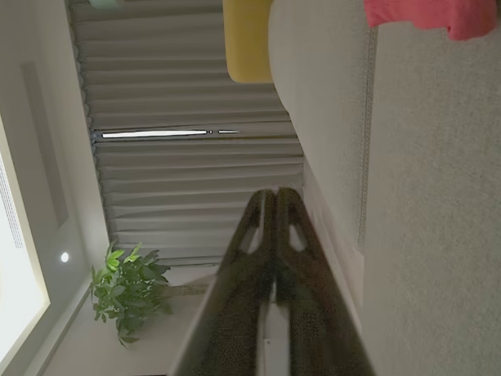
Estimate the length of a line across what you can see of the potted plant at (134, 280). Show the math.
True span: about 69.0 cm
Endpoints: (112, 248), (157, 311)
Span in the image = sqrt((157 - 112)^2 + (311 - 248)^2) = 77 px
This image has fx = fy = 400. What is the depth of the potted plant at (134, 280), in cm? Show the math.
Distance from the camera = focal length * true span / span in the image = 400 * 69.0 / 77 = 358.4 cm
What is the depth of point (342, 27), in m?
0.59
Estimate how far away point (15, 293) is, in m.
3.10
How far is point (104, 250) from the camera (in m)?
4.21
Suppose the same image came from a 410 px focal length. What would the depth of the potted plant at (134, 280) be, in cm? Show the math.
Distance from the camera = focal length * true span / span in the image = 410 * 69.0 / 77 = 367.4 cm
